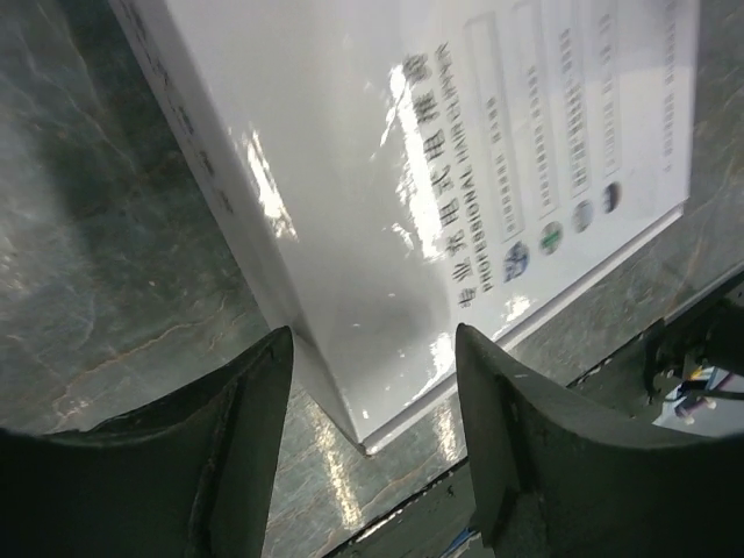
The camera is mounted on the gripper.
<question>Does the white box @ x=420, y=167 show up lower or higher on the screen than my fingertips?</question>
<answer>The white box @ x=420, y=167 is higher in the image.</answer>
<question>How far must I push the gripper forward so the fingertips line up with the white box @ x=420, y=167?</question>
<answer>0.033 m along the approach axis.</answer>
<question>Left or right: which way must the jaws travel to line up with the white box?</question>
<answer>It's right for the white box.</answer>
